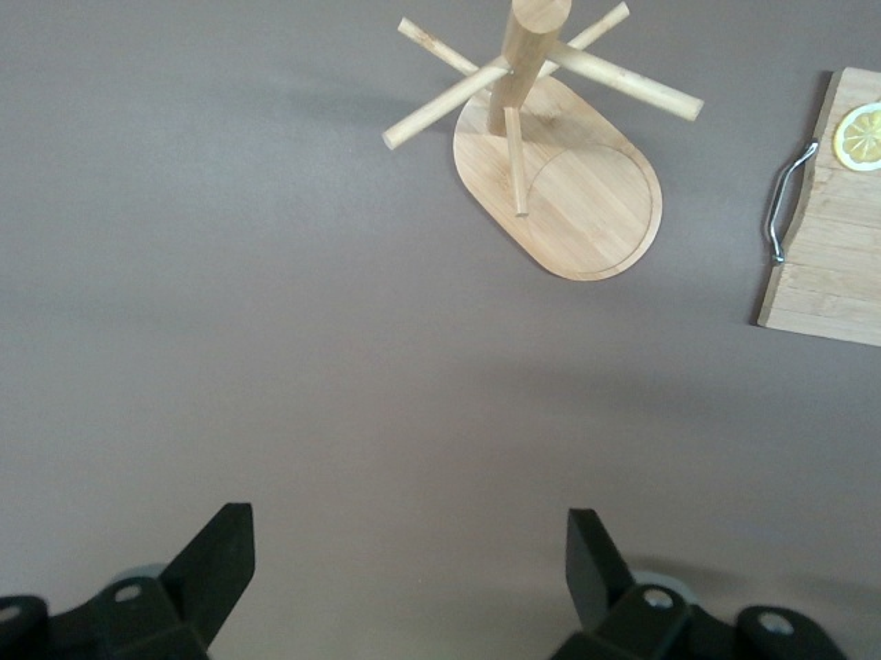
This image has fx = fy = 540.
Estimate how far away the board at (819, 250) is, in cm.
50.8
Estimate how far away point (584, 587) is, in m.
0.13
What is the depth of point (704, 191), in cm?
51.5
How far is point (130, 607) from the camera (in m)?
0.10
